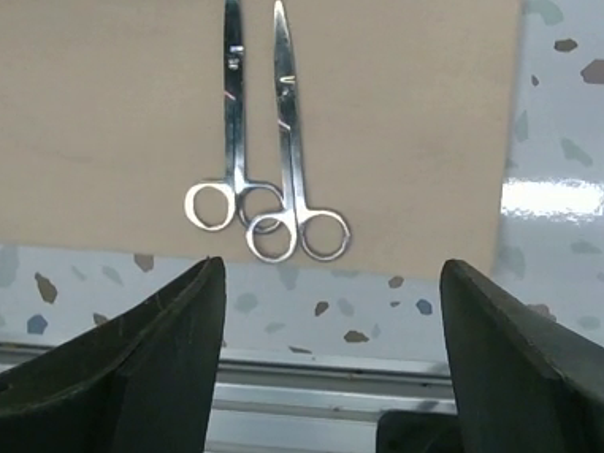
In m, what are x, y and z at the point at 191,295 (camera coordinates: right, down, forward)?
(-0.021, 0.013, 0.120)

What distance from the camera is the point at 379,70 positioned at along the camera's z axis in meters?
0.301

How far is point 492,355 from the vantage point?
0.100 meters

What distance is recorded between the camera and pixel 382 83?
0.992 feet

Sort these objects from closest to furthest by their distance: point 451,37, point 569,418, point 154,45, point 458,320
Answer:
1. point 569,418
2. point 458,320
3. point 451,37
4. point 154,45

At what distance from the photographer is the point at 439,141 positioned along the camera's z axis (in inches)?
12.02

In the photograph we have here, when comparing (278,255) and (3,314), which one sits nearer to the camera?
(278,255)

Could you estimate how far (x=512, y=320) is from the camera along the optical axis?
10.1 cm

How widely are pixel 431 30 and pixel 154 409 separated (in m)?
0.244

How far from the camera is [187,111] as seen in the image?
324 millimetres

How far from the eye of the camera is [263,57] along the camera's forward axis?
0.310 m

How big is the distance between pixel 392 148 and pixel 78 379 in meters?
0.248

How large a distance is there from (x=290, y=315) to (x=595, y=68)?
0.202 metres

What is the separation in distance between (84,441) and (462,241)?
0.269 meters

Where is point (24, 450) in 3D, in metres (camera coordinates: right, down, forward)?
(-0.025, 0.020, 0.057)

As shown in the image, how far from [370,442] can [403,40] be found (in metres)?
0.224

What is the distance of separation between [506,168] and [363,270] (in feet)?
0.296

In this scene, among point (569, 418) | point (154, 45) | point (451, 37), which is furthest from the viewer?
point (154, 45)

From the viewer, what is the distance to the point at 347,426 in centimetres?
36.2

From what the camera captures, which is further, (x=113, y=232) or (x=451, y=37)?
(x=113, y=232)

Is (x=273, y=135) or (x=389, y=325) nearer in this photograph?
(x=273, y=135)

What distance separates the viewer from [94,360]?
0.292ft

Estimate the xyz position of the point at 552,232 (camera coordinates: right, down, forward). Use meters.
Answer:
(0.127, 0.003, 0.310)
